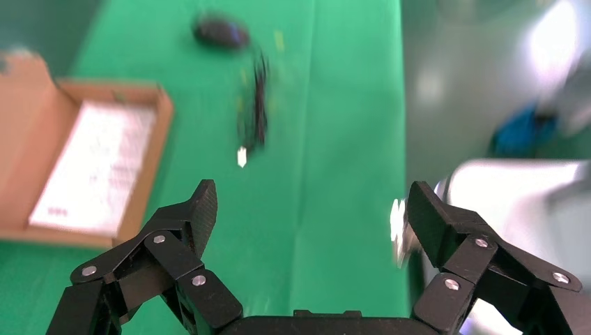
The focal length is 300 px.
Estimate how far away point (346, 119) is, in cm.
45.7
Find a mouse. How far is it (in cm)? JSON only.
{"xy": [218, 31], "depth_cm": 51.0}
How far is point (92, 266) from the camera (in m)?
0.093
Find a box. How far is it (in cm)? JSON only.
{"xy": [40, 101], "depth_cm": 43.4}
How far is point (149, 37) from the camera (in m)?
0.527
